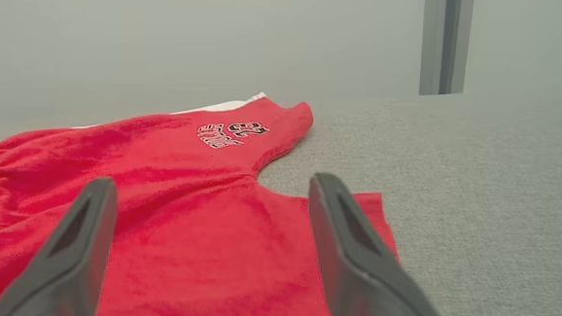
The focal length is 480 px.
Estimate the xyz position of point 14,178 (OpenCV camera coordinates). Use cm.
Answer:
(-19.2, 1.5, 32.2)

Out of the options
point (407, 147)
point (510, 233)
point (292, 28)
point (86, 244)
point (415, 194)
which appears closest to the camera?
point (86, 244)

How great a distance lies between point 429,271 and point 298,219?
0.08 m

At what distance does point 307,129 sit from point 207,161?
9.7 centimetres

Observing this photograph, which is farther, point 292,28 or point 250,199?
point 292,28

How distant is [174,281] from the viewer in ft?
0.87

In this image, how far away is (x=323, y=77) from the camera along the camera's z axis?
0.80m

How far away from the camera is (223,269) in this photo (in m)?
0.27

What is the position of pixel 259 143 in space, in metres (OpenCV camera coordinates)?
(-0.019, -0.012, 0.404)

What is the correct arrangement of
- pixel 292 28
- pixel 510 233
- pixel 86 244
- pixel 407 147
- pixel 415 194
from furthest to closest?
pixel 292 28, pixel 407 147, pixel 415 194, pixel 510 233, pixel 86 244

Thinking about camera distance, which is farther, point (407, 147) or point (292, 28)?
point (292, 28)

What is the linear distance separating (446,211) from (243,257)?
0.439ft

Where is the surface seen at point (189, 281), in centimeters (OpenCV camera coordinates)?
(-5.2, 7.0, 26.6)

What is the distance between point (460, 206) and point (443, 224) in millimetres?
22

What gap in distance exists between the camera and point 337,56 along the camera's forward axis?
0.79 m

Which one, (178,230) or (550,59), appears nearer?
(178,230)

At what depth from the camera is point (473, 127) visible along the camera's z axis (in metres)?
0.43

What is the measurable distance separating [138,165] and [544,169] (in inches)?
11.59

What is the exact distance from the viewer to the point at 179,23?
76.5cm

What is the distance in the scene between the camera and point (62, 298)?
73 millimetres

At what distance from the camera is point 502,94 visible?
0.49 m

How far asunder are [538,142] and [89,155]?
1.162ft

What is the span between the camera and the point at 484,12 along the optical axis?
29.56 inches
